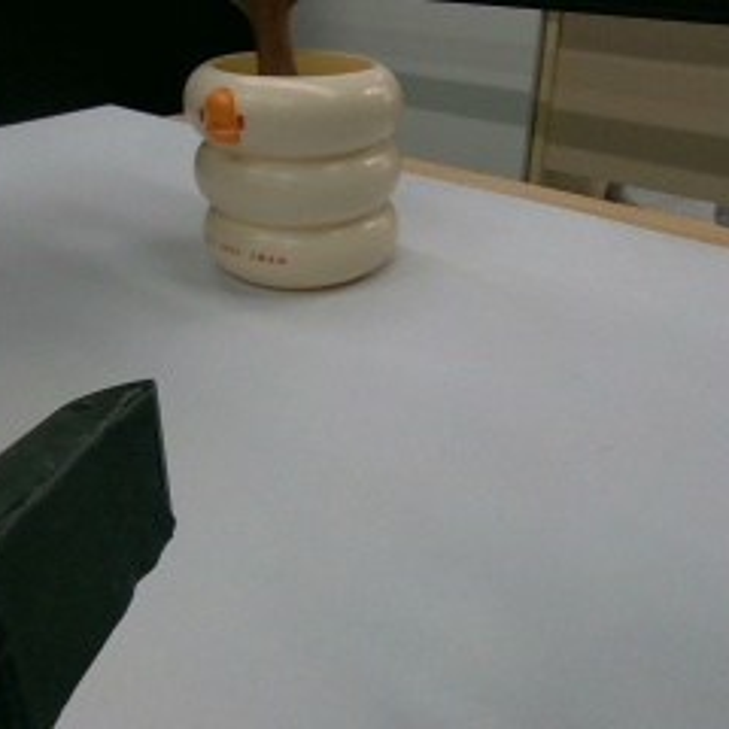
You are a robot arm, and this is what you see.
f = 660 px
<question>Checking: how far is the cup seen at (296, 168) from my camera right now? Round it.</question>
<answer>30 centimeters or so.</answer>
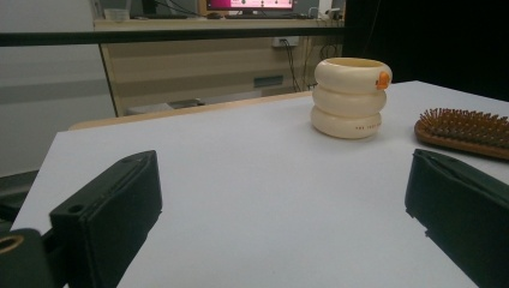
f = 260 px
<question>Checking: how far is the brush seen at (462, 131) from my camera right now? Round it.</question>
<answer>34 centimeters or so.</answer>
